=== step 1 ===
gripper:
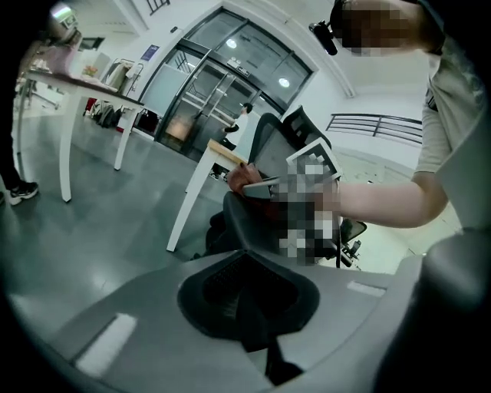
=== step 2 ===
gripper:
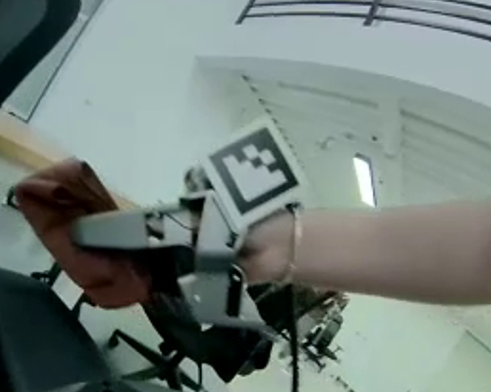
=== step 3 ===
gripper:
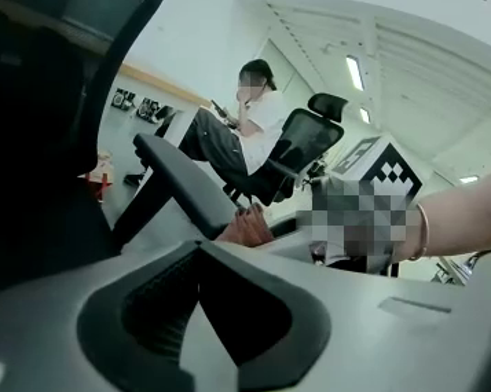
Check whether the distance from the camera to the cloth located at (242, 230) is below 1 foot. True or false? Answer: true
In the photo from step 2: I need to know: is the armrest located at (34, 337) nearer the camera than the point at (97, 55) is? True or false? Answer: true
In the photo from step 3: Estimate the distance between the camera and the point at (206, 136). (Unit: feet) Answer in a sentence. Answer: The estimated depth of the point at (206, 136) from the camera is 3.7 feet.
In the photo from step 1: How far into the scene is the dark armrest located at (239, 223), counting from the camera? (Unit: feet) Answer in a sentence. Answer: In camera coordinates, the dark armrest located at (239, 223) has a depth of 0.6 feet.
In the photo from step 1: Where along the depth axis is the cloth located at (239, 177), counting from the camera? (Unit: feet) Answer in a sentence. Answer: Seen from the camera, the cloth located at (239, 177) lies at a depth of 0.9 feet.
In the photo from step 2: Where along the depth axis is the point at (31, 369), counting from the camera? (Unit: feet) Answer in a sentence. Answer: The depth of the point at (31, 369) is 0.4 feet.
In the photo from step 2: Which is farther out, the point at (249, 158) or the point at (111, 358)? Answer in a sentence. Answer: Ranking the point at (249, 158) and the point at (111, 358) by depth, the farther comes out as the point at (111, 358).
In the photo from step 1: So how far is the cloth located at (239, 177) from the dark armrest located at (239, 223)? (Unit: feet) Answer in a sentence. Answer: The actual distance between the cloth located at (239, 177) and the dark armrest located at (239, 223) is close to 0.4 feet.
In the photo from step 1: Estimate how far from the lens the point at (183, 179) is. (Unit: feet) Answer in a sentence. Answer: From the look of it, the point at (183, 179) is 5.4 feet from the camera.
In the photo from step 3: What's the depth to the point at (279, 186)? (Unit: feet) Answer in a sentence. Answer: Looking through the camera, the point at (279, 186) is about 3.9 feet away.
